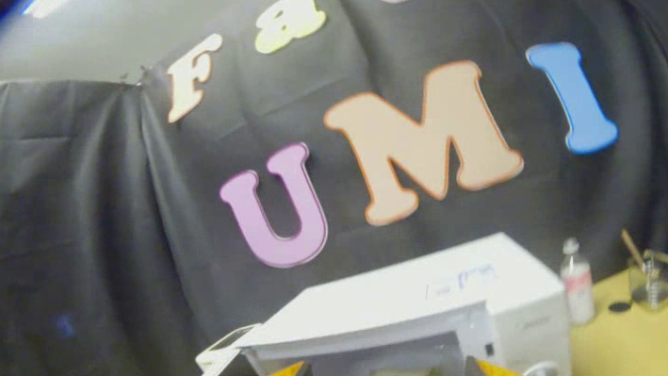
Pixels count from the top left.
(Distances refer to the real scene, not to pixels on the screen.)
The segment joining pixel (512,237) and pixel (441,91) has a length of 397 mm.
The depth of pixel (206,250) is 829 mm.
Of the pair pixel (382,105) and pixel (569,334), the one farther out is pixel (382,105).
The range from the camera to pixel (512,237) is 563 mm.
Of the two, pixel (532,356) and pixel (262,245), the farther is pixel (262,245).
